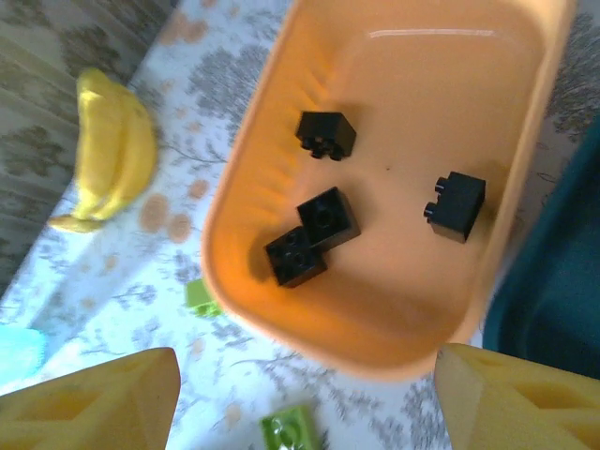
Q1. Report the depth value at the spot at (50, 159). (in mm) Leave out the unit.
A1. 465

Q2. Identify whichever of the orange tub @ (403, 272) and the spot at (61, 277) lies farther from the camera.
A2. spot at (61, 277)

Q3. In terms of distance from the camera, does the spot at (292, 386) exceed the spot at (117, 366)?
A3. Yep

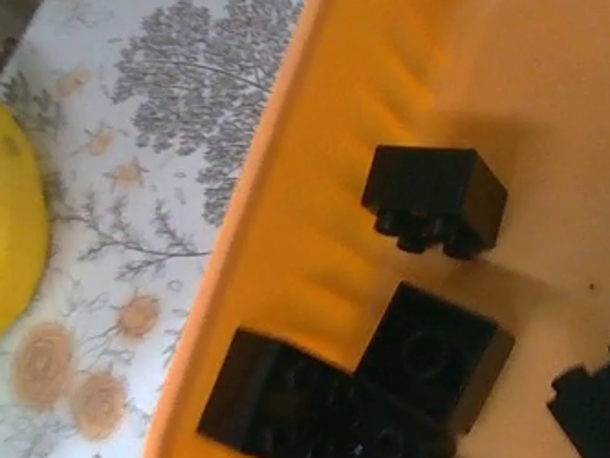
Q4. Report the depth value at the orange tub @ (255, 213). (in mm) Leave out the unit.
A4. 194

Q5. Identify whichever of the table @ (145, 66) and the spot at (555, 455) lies farther from the camera.
A5. table @ (145, 66)

Q6. In terms of distance from the camera, does the spot at (85, 140) exceed the spot at (577, 52)?
A6. Yep

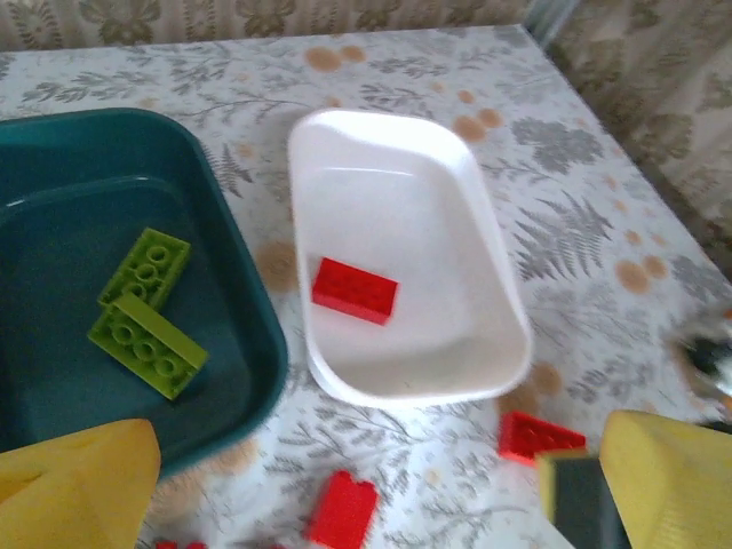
Q7. Report the depth value at the white tub @ (503, 296). (in mm) Leave out the unit.
A7. 342

Q8. Identify whichever of the teal tub @ (246, 343) and the spot at (73, 520) lies farther from the camera.
A8. teal tub @ (246, 343)

Q9. In terms of distance from the camera, does the spot at (681, 300) exceed the spot at (47, 407)?
A9. Yep

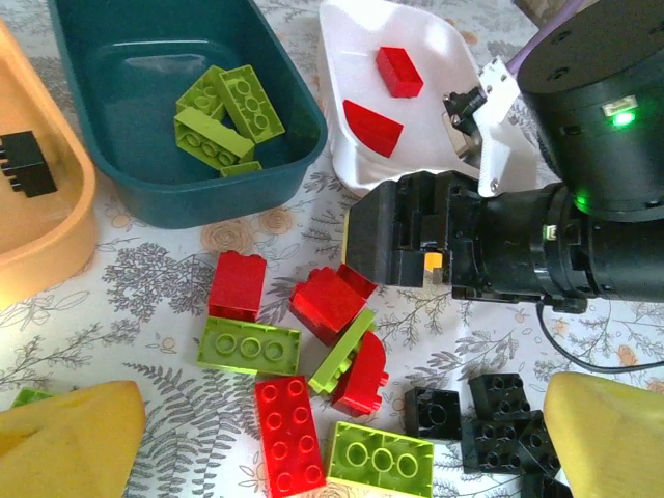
Q10. Report the depth value at the spot at (457, 181). (in mm) Leave out the unit.
A10. 210

Q11. Identify whichever of the loose legos @ (282, 436) and the teal tub @ (114, 83) lies farther from the camera.
A11. teal tub

Q12. In terms of distance from the camera, does the spot at (149, 204) exceed the white tub @ (348, 63)?
A12. Nope

